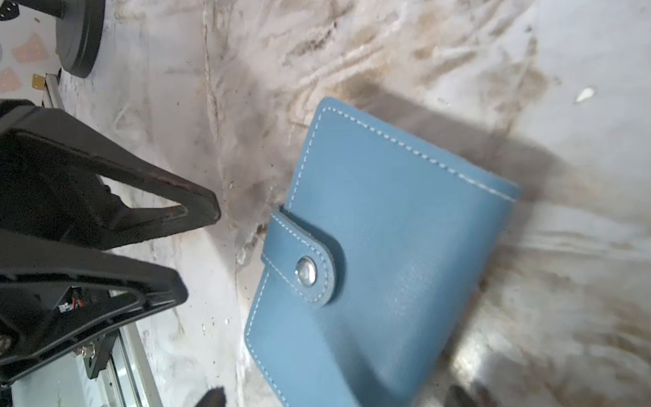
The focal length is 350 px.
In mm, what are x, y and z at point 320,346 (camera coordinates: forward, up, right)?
(114, -44, -1)

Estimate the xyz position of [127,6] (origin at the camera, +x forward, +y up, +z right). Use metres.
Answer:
(0.299, 0.154, -0.166)

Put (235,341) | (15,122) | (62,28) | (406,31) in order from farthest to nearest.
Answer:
(62,28)
(235,341)
(15,122)
(406,31)

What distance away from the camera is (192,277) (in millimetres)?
214

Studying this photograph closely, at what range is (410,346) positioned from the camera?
9.1cm

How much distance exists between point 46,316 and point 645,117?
192mm

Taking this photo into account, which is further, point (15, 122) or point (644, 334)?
point (15, 122)

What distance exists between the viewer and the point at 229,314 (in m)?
0.186

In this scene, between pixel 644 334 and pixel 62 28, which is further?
pixel 62 28

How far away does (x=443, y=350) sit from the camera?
10.4 centimetres

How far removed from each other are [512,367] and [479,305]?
0.016m

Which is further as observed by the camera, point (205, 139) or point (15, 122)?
point (205, 139)

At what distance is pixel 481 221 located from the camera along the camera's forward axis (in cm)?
8.1

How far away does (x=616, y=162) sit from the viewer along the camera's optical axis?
78mm

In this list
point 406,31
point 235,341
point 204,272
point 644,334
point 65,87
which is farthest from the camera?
point 65,87

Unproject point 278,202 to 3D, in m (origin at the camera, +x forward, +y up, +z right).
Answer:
(0.160, 0.000, -0.021)

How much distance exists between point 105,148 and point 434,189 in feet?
0.428

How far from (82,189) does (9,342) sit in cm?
6.0

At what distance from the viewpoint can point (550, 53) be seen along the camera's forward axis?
0.290 ft

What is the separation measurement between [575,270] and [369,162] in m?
0.058

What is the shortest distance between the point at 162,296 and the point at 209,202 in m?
0.042

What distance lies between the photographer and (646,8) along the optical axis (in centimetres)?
7.6

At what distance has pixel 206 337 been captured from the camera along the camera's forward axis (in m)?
0.201
